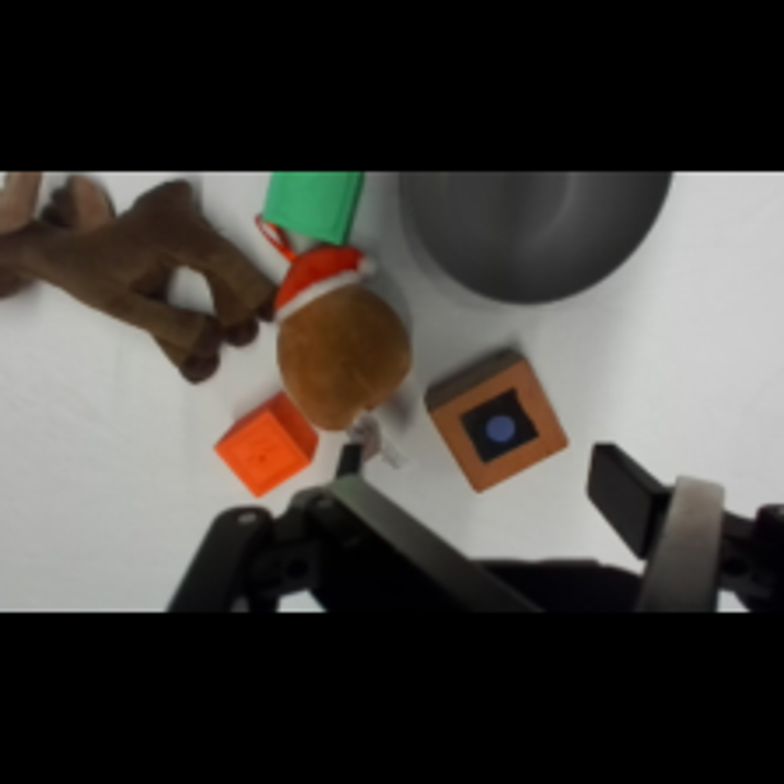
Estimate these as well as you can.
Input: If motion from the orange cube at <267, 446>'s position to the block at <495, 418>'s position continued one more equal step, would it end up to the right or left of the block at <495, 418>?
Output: right
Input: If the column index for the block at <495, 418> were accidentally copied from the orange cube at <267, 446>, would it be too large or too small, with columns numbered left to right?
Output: too small
